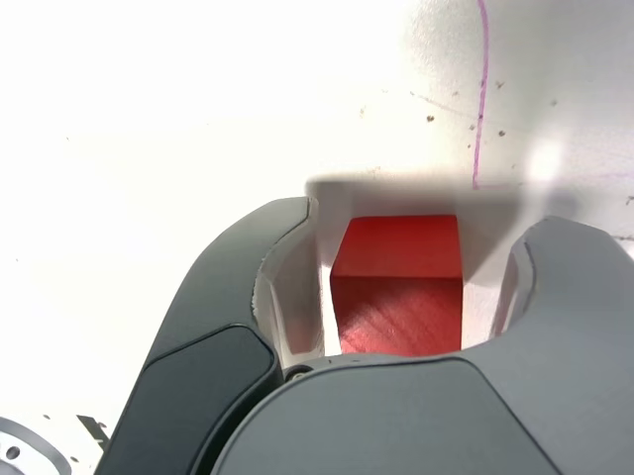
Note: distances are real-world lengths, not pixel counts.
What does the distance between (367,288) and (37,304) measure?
0.781 feet

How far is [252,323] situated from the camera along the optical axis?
75 mm

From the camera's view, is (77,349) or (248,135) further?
(77,349)

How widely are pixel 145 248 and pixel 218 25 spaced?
0.376 feet

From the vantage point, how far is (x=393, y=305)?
0.116 metres

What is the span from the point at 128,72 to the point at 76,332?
186mm

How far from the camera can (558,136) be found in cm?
11.9

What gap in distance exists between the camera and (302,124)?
139 millimetres

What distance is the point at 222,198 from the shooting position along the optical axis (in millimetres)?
166

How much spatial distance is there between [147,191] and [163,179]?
1.3 cm

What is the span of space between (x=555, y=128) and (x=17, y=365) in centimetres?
38.2

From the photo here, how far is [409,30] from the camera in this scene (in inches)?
4.53

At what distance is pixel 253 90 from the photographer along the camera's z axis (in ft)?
0.452

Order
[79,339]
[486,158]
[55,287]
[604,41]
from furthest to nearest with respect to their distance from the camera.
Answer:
[79,339], [55,287], [486,158], [604,41]

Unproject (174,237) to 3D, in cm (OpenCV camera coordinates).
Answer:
(-6.7, 0.0, 18.5)

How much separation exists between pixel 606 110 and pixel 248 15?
0.114 meters

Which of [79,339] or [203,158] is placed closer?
[203,158]

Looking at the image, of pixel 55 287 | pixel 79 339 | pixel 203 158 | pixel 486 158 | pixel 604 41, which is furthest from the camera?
pixel 79 339

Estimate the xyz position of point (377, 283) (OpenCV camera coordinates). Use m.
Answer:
(0.019, 0.013, 0.114)

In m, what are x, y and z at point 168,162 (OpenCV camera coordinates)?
(-0.062, -0.032, 0.164)

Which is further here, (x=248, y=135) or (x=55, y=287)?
(x=55, y=287)

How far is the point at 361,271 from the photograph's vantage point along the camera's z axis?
0.117 metres

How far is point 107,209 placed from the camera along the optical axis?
18.7cm
